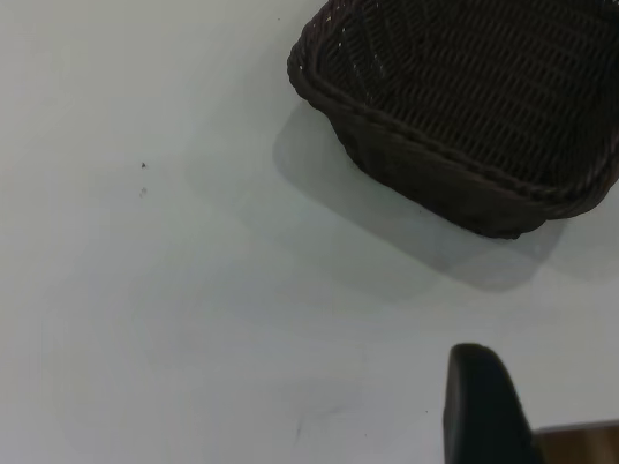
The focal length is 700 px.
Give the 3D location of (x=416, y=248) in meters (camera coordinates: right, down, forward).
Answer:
(0.072, 0.011, 0.471)

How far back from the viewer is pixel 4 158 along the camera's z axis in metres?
0.501

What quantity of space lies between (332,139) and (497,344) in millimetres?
184

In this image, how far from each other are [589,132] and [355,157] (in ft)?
0.508

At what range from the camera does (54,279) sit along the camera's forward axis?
1.509 ft

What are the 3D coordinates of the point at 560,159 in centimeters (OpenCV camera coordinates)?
(17.2, -5.0, 48.6)

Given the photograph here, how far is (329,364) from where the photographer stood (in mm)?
435

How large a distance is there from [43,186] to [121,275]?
0.090 metres

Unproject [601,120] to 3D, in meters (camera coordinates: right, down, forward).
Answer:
(0.185, -0.071, 0.450)

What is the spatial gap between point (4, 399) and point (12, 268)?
0.086 m

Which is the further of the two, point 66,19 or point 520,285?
point 66,19

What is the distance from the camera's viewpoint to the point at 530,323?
44.8 cm

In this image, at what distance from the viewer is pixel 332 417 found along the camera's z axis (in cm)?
42.1

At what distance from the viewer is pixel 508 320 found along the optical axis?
1.472ft

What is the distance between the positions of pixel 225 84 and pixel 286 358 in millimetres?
216

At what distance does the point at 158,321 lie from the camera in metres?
0.447

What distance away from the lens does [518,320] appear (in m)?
0.449

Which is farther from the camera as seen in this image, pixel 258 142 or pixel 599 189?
pixel 258 142

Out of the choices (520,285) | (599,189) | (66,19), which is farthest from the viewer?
(66,19)

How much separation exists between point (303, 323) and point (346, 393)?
51 millimetres

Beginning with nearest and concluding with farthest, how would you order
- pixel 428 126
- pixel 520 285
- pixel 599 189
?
pixel 599 189
pixel 520 285
pixel 428 126

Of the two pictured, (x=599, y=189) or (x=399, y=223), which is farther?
(x=399, y=223)

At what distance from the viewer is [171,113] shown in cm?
51.9
